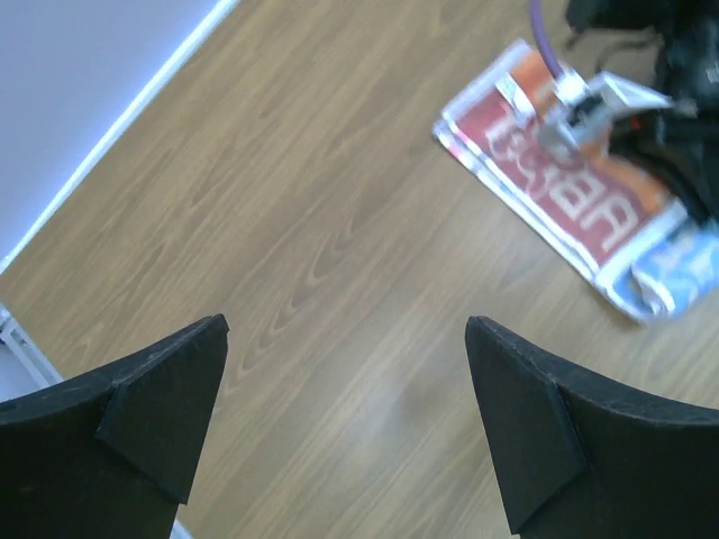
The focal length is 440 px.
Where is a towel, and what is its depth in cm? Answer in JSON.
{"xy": [608, 216], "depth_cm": 38.1}
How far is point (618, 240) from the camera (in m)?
0.374
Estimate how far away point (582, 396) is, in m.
0.078
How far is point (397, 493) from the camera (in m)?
0.370
